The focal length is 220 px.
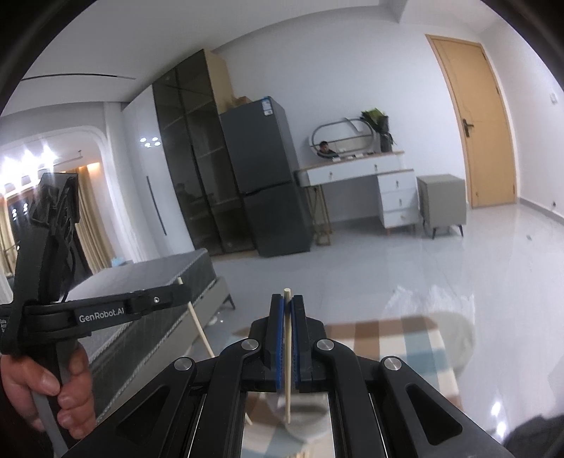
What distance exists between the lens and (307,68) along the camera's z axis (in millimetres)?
1713

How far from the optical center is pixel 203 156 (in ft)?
6.23

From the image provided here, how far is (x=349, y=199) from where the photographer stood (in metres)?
2.22

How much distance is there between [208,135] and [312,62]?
1343 millimetres

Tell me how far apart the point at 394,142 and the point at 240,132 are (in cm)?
147.7

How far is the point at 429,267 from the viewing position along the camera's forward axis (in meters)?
1.21

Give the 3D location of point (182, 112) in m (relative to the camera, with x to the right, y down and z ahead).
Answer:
(-1.093, -1.372, 1.751)

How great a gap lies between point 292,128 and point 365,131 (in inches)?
29.20

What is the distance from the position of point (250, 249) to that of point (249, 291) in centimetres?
72.6

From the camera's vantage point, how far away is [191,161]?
6.375 ft

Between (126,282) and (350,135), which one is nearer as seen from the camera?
(126,282)

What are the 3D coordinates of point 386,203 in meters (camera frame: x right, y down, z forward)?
(0.837, -0.348, 1.683)

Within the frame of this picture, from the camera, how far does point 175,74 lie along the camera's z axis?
1.58 m

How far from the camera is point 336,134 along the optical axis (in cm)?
191.5

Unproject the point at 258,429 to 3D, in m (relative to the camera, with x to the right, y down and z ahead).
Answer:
(-0.057, 0.359, 0.305)

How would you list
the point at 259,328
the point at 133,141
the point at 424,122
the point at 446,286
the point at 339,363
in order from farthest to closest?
the point at 133,141 → the point at 424,122 → the point at 446,286 → the point at 259,328 → the point at 339,363

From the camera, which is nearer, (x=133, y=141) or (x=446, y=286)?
(x=446, y=286)

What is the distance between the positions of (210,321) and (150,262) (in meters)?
0.62

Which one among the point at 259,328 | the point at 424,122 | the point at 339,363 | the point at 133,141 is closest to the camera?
the point at 339,363

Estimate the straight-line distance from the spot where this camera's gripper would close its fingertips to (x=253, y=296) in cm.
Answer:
140.4

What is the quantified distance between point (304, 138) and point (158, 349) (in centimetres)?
214.2

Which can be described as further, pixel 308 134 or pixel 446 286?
pixel 308 134

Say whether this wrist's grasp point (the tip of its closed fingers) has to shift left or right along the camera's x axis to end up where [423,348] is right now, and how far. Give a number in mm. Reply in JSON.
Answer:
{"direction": "right", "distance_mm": 303}

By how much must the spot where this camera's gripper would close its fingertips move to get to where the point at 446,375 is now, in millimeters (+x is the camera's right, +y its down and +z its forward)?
(318, 225, 160)

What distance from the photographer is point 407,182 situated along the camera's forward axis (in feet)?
5.17

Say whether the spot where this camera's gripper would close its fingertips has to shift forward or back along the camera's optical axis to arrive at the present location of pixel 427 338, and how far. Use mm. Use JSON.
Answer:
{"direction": "forward", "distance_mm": 270}

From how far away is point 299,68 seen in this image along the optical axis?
1733 mm
